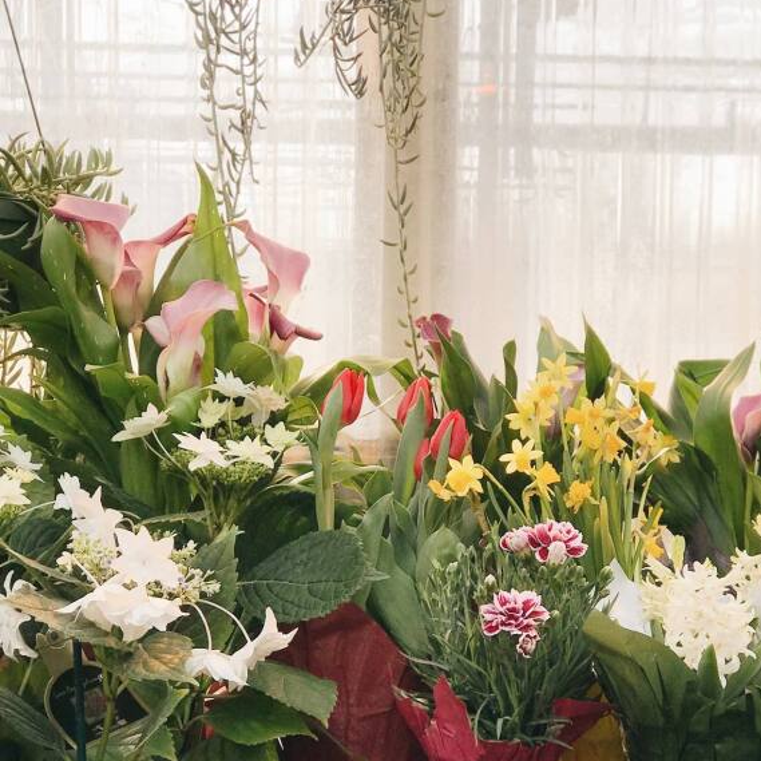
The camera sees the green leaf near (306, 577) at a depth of 160 cm.
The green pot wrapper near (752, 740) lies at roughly 157 cm from the camera.
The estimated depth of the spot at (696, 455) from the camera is 179 cm.
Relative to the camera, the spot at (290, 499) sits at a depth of 170 cm.
